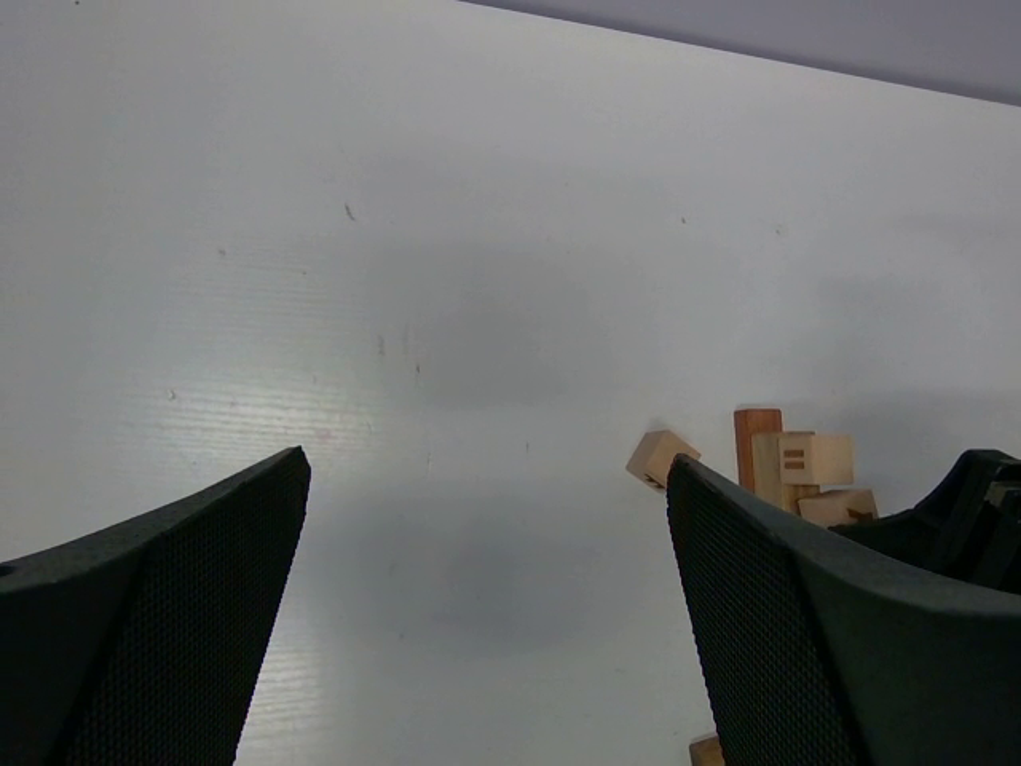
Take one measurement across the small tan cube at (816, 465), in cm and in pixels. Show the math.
Real span ≈ 3.0 cm
Edge pixels: (816, 434), (816, 484)
Span in the image = 484 - 434 = 50 px
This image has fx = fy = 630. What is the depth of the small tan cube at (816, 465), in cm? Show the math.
Depth = focal length · real span / span in the image = 630 · 3.0 / 50 = 37.8 cm
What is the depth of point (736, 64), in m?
0.49
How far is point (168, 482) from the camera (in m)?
0.35
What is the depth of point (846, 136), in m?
0.51
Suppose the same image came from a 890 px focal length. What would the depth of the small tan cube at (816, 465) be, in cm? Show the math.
Depth = focal length · real span / span in the image = 890 · 3.0 / 50 = 53.4 cm
